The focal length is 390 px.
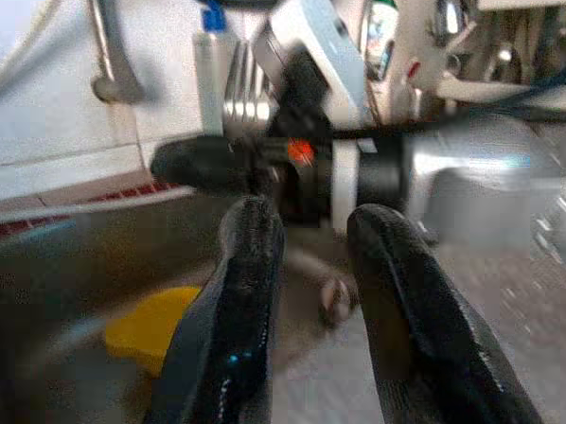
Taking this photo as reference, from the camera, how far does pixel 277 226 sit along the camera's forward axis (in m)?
0.088

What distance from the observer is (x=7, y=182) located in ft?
1.388

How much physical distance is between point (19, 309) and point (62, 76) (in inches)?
10.20

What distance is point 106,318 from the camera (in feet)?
1.408

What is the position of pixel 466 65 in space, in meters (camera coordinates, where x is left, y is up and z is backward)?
(-0.359, 0.287, -0.727)

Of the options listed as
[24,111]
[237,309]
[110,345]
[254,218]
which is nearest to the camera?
[237,309]

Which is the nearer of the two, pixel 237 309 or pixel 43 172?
pixel 237 309

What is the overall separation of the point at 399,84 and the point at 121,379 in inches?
25.70

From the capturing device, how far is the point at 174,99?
53.2cm

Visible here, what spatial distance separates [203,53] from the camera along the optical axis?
497 millimetres

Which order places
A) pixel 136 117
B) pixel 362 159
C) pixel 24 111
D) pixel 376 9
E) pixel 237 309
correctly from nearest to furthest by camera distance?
pixel 237 309 < pixel 362 159 < pixel 24 111 < pixel 136 117 < pixel 376 9

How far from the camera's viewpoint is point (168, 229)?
0.470 meters

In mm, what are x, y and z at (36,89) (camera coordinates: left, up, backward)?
(273, 136, -419)

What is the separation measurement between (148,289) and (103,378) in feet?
0.385

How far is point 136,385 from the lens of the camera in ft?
1.209

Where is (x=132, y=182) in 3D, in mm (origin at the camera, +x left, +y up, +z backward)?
(189, 37, -476)

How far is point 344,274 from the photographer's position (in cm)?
51.9

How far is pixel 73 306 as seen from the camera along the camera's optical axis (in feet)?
1.344

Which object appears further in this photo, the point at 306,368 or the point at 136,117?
the point at 136,117

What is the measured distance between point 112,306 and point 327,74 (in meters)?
0.395

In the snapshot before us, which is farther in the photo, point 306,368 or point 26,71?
point 26,71

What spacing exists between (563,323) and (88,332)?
429mm

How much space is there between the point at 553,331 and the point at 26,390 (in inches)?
16.26
